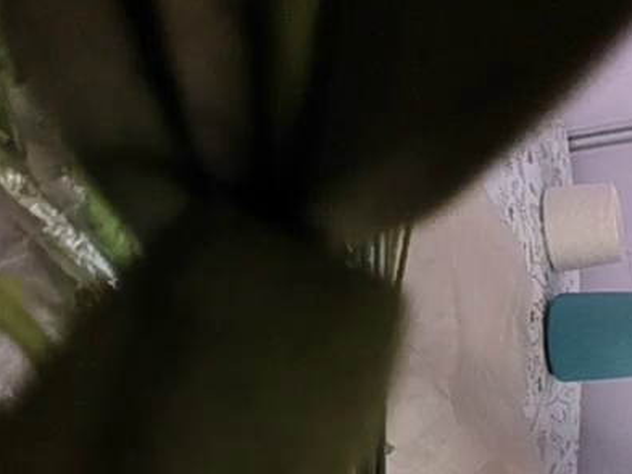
Q: how much behind the surface at column 179, row 331 is the surface at column 413, row 397
I need it in cm. No need to be exact. Write numbers in words.
A: twelve centimetres
Q: how much behind the surface at column 13, row 205 is the surface at column 457, row 291
I need it in cm. No need to be exact. Write numbers in words.
A: twenty-two centimetres
Q: how much behind the surface at column 110, row 136 is the surface at column 548, row 142
I need it in cm. No need to be exact. Write numbers in words.
A: fifty-six centimetres
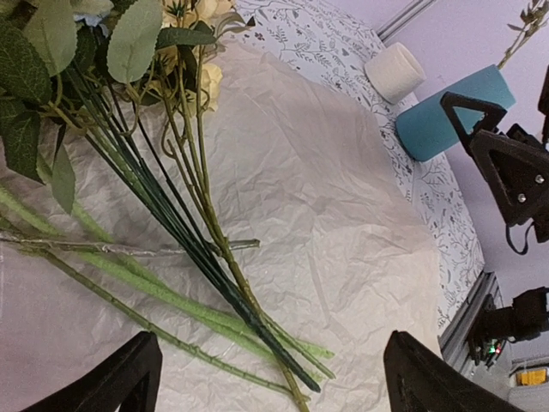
Q: how much behind the surface at column 389, row 251 is the surface at column 427, row 229
I need it in cm. No need to be exact. Write numbers in words.
A: five centimetres
Q: how much behind the surface at column 31, row 173 is the surface at column 246, row 213
I need it in cm. No need to be exact. Write numbers in words.
A: twelve centimetres
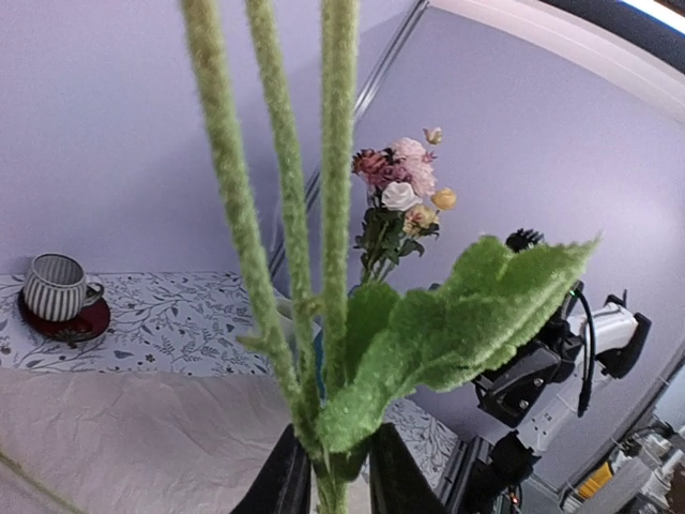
Q: how much behind the surface at column 285, row 440 is the surface at column 431, row 395
I need it in cm. No need to be exact. Write numbers in words.
A: seventy-four centimetres
Q: how much behind the surface at column 54, row 175 is the surface at column 395, row 66
I need it in cm. No need to be exact. Write numbers in words.
A: forty-seven centimetres
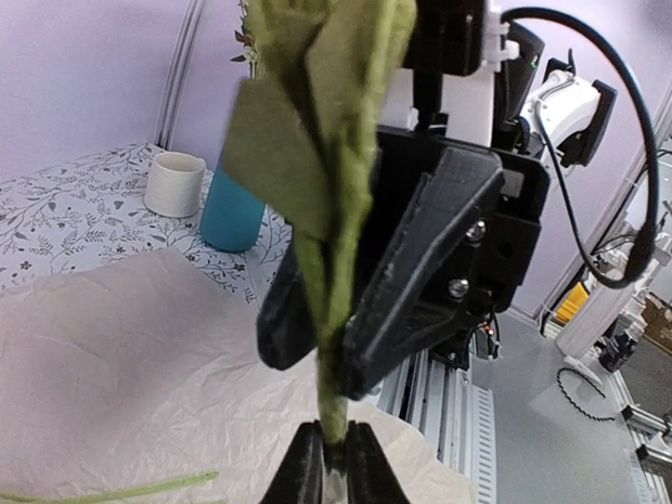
Q: how much behind the surface at column 417, row 24 is the surface at column 456, row 370
I need it in cm. No need to be exact. Write numbers in words.
A: forty-two centimetres
Q: how much behind the surface at column 399, row 253 is the surface at column 150, row 416
I need it in cm. No need to be exact. Write numbers in words.
A: twenty-one centimetres
